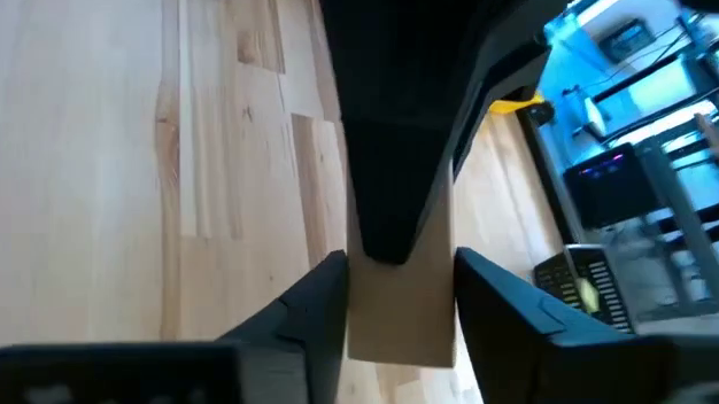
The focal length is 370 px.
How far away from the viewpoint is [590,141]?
3.18m

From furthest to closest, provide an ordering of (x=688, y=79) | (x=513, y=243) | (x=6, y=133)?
(x=688, y=79) → (x=513, y=243) → (x=6, y=133)

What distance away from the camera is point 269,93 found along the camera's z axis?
31.9 centimetres

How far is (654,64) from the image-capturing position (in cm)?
301.7

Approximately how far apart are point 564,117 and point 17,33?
3736mm

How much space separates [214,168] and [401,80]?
0.22 meters

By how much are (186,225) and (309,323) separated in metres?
0.20

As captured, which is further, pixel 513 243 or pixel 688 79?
pixel 688 79

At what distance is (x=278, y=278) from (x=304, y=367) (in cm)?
20.8

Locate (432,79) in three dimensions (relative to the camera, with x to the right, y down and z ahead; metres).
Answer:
(0.015, -0.025, 0.076)

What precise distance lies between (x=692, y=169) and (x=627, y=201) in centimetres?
71.9

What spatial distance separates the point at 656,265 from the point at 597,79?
195.9 cm

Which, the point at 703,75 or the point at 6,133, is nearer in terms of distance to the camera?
the point at 6,133

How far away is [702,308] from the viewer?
233.8 cm

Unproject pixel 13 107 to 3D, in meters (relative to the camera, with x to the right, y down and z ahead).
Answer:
(-0.192, -0.052, 0.209)

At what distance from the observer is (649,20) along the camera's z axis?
135.97 inches

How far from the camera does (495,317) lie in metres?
0.07

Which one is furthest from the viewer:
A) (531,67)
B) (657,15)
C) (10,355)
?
(657,15)

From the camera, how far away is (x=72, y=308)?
19.1cm

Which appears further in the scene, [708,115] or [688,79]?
[688,79]

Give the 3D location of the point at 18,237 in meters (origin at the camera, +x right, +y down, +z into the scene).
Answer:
(-0.171, 0.018, 0.190)

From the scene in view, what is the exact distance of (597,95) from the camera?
3.40 meters

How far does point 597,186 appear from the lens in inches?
99.97
